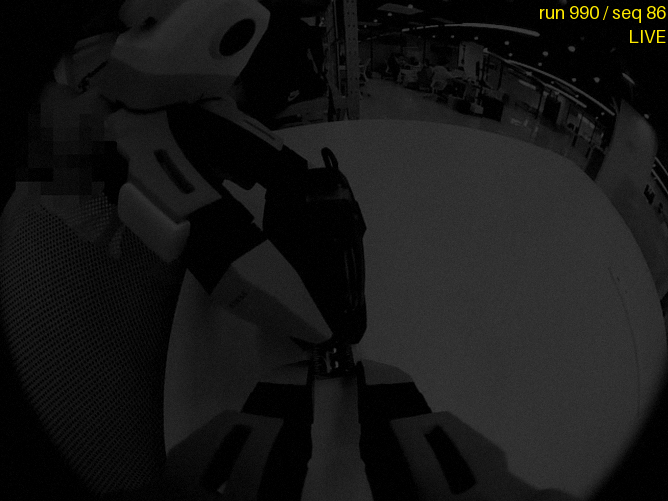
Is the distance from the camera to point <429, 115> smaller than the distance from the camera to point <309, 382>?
no
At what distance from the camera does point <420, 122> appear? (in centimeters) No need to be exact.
39 cm
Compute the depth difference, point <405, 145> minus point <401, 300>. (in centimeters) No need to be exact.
16 cm
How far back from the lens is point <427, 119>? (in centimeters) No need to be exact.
251 cm
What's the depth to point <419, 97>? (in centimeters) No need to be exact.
341 cm
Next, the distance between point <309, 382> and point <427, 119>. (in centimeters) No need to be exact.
342 cm
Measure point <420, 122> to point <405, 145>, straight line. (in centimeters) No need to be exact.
16 cm
